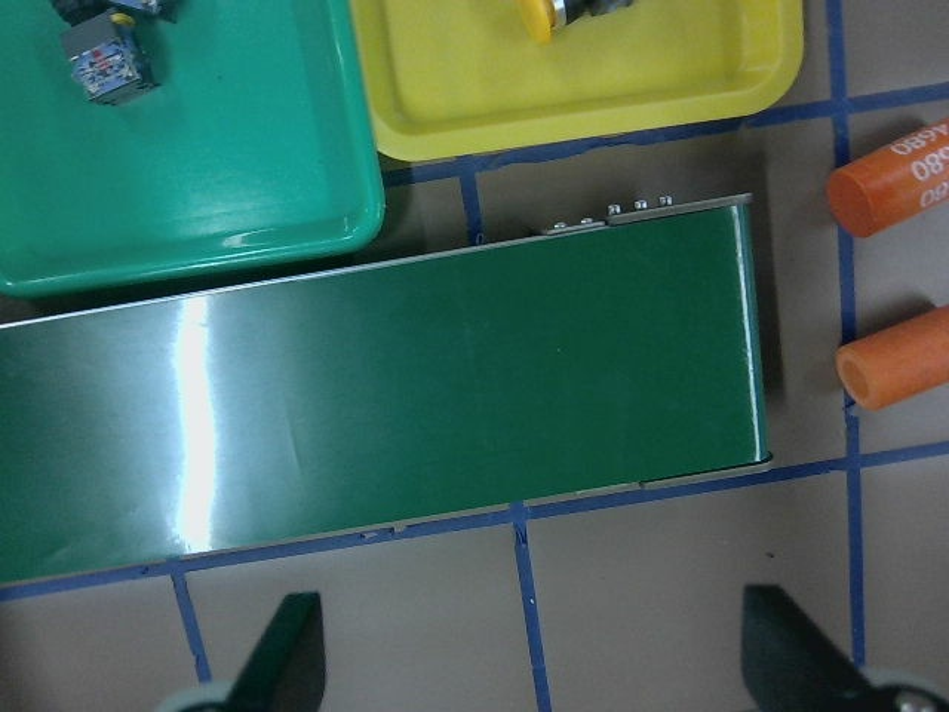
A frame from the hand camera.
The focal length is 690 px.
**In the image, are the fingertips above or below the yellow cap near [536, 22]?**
Below.

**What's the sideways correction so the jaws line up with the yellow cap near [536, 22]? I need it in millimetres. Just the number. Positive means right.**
21

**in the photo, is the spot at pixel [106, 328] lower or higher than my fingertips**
Higher.

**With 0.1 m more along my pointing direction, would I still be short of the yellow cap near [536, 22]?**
Yes.

